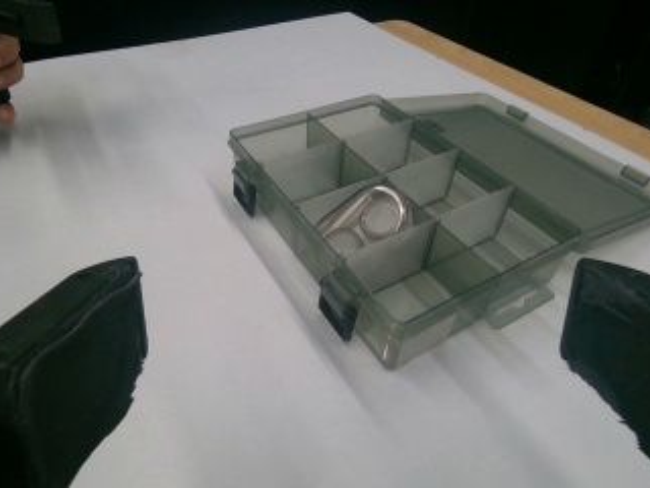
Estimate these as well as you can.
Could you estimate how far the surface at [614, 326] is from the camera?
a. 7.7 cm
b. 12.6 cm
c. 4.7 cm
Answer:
a.
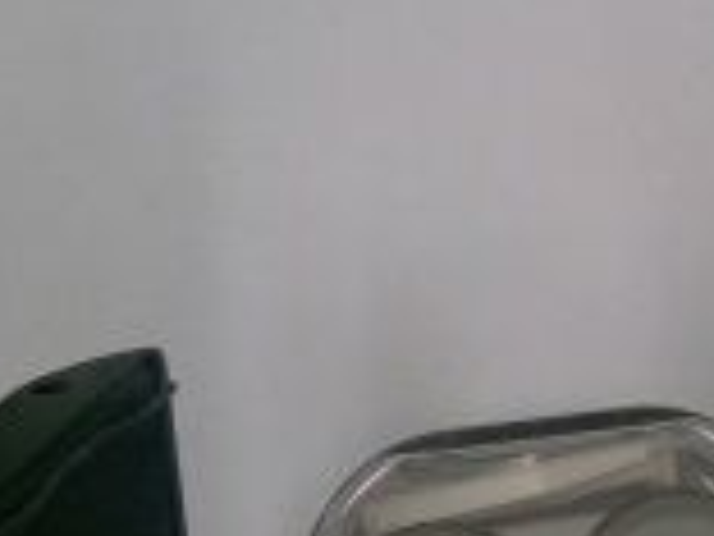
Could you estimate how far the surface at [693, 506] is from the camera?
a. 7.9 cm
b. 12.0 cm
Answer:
b.
